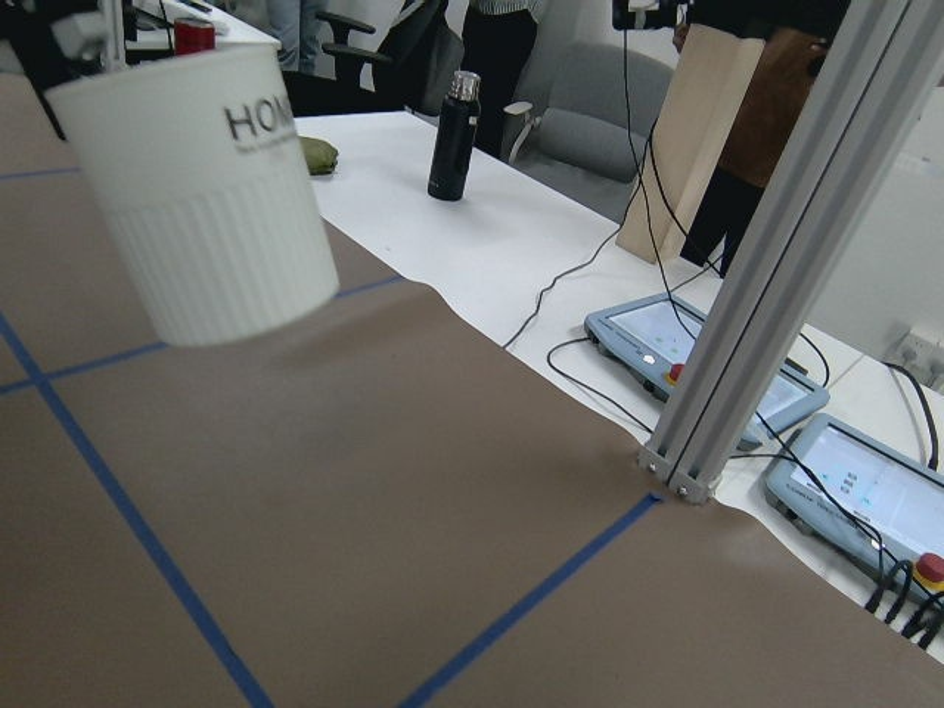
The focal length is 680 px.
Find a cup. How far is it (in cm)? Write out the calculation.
Location: (185, 140)
Endpoints: (108, 223), (305, 168)
Span in pixels = √((305 − 108)² + (223 − 168)²) = 205 px
Actual span ≈ 8.5 cm
Depth = focal length × actual span / span in pixels = 680 × 8.5 / 205 = 28.2 cm
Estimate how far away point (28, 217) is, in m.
0.776
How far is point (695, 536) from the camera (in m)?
0.572
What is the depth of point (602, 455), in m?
0.635
